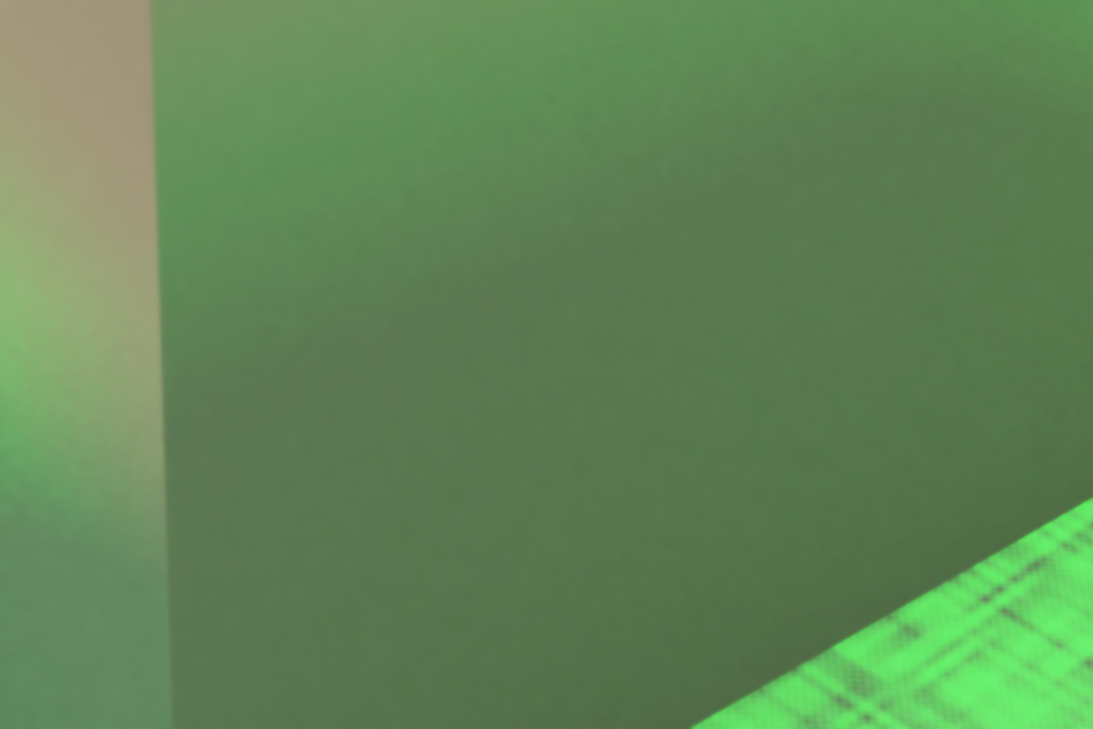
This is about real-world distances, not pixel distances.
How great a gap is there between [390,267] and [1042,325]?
5.32 inches

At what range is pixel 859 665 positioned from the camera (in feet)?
1.57

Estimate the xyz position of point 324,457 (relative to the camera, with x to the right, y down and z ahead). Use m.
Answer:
(-0.026, 0.011, 0.383)

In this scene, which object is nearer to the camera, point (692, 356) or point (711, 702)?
point (692, 356)

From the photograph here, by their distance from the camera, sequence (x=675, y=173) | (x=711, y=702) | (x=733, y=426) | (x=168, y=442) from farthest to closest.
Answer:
(x=711, y=702)
(x=733, y=426)
(x=675, y=173)
(x=168, y=442)

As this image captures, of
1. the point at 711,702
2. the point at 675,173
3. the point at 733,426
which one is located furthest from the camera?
the point at 711,702

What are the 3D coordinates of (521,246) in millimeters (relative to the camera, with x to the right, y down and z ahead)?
(-3, -14, 389)

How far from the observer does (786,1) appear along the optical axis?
0.40 m

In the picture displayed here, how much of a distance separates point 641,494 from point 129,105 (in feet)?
0.37

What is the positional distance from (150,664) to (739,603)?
0.335 feet

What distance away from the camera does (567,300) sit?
0.40 metres

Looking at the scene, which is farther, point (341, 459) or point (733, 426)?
point (733, 426)

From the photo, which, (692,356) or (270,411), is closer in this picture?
(270,411)

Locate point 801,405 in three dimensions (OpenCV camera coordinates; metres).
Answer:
(0.034, 0.006, 0.445)

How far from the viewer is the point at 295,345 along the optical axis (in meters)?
0.37

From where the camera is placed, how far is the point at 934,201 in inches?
17.43

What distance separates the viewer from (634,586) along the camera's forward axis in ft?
1.44

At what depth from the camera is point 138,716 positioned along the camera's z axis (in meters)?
0.39

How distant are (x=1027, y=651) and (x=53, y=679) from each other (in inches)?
5.88

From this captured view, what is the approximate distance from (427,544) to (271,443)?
0.116 ft

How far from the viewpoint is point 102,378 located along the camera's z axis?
369 millimetres

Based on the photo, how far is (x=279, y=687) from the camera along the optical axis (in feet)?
1.31

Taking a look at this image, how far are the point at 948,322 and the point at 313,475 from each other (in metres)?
0.11
